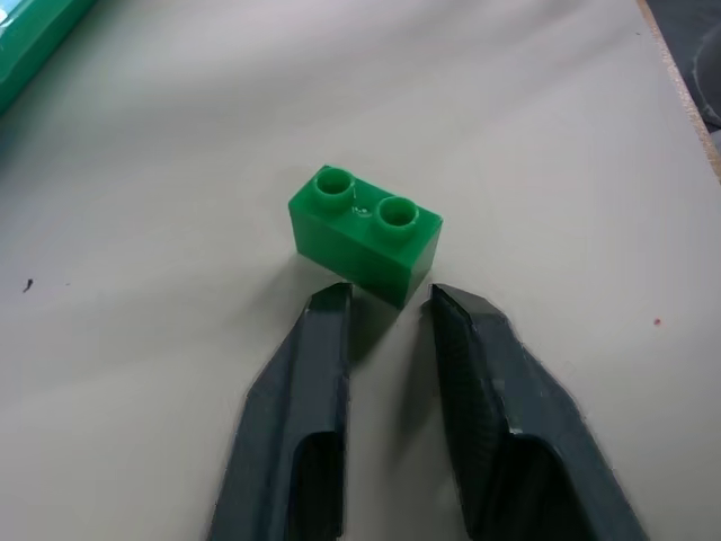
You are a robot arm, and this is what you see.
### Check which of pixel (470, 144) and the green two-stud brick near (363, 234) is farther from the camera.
pixel (470, 144)

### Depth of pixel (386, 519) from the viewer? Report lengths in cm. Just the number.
8.6

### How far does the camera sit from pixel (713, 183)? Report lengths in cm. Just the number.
13.0

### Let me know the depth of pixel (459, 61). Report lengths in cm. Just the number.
16.1

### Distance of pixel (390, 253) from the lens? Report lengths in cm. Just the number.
9.1

